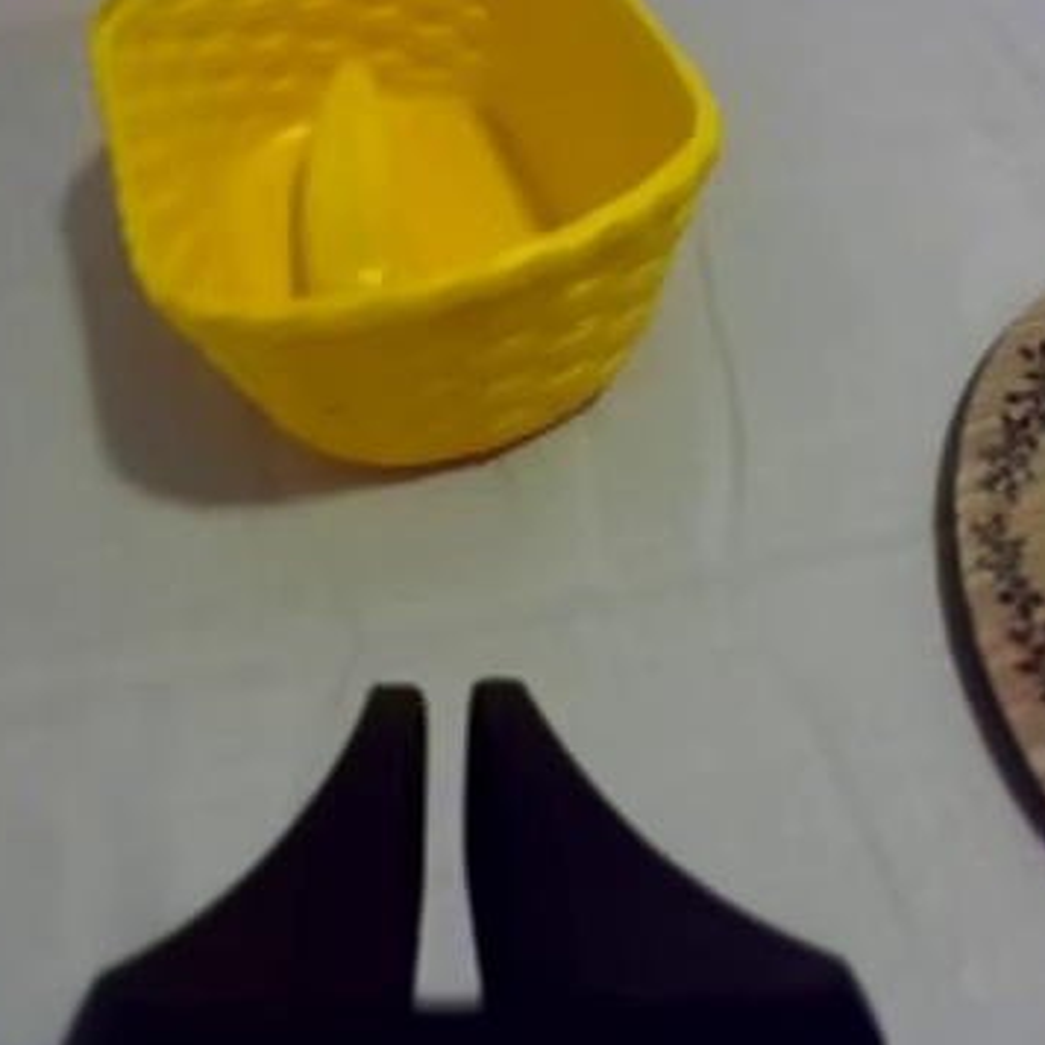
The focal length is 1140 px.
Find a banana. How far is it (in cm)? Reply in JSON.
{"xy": [350, 183], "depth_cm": 48.1}
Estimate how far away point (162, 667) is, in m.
0.389
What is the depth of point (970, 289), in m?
0.441
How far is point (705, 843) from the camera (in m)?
0.336
